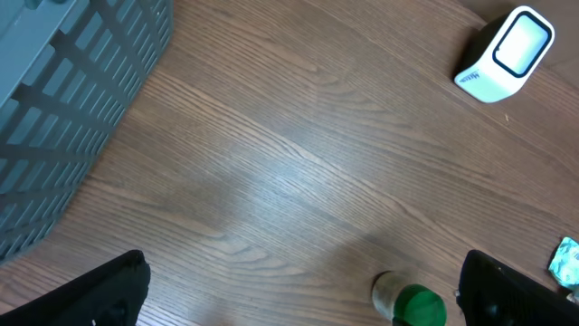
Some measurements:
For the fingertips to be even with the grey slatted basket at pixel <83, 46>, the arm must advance 0.136 meters.
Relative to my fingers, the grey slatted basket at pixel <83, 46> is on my left.
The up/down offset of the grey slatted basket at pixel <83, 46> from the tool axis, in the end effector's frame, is 0.057 meters up.
